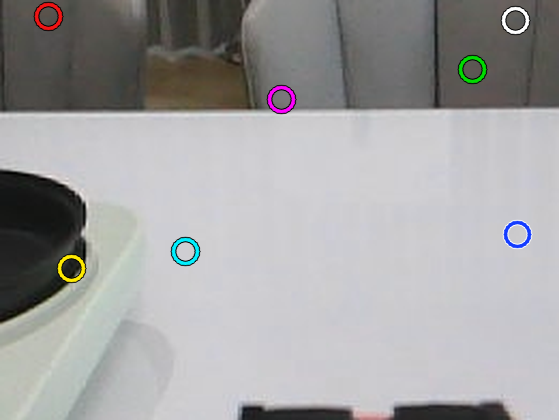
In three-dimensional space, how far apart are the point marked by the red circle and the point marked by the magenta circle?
Somewhere around 0.38 m.
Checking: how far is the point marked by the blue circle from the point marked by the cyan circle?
About 0.21 m.
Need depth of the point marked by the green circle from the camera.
Estimated at 1.30 m.
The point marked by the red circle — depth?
I'd say 1.43 m.
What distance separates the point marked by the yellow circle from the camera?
It's about 0.50 m away.
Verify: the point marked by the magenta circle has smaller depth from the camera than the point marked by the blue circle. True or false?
False
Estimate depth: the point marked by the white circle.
The point marked by the white circle sits about 1.26 m away.
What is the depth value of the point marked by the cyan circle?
The depth is 0.66 m.
